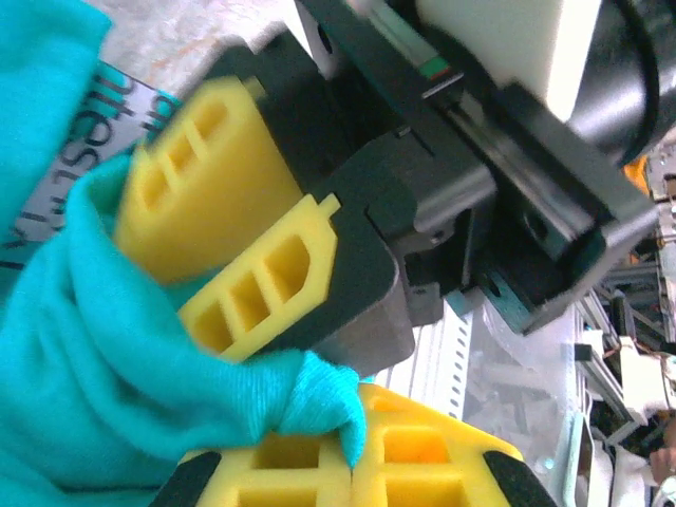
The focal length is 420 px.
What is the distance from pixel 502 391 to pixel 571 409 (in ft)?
0.958

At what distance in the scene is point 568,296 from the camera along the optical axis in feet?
0.258

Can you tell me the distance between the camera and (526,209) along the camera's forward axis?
7.1 centimetres

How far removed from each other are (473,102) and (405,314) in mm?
43

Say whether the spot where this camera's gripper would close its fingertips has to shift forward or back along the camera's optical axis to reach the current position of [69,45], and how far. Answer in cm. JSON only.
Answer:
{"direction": "forward", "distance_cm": 6.1}

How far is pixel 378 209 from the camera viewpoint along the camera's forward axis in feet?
0.233

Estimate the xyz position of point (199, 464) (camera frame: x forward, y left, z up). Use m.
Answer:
(0.060, 0.021, -0.031)

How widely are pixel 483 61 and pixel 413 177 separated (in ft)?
0.121

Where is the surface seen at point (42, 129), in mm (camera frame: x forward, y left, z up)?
(141, 104, 43)

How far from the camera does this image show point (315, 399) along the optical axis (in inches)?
2.52

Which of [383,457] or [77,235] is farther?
[77,235]

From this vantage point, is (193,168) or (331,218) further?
(193,168)

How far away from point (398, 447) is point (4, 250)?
5.38 inches

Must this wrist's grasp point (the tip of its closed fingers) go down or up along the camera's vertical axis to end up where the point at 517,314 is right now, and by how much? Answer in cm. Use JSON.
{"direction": "up", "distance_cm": 2.2}

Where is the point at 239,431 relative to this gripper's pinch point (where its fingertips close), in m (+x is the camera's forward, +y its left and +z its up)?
(-0.029, 0.018, 0.007)

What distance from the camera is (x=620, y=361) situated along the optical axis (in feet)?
2.871

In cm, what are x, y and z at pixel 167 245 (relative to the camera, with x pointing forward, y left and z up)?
(10.5, 4.5, 0.2)

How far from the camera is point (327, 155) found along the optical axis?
0.102 metres

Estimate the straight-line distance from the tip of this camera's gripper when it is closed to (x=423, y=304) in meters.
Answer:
0.032

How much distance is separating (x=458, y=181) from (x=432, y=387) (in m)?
0.297

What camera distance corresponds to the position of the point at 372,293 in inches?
2.61

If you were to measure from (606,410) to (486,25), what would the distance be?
38.99 inches

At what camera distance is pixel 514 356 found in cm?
48.5

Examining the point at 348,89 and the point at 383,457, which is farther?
the point at 348,89

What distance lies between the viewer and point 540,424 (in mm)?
523
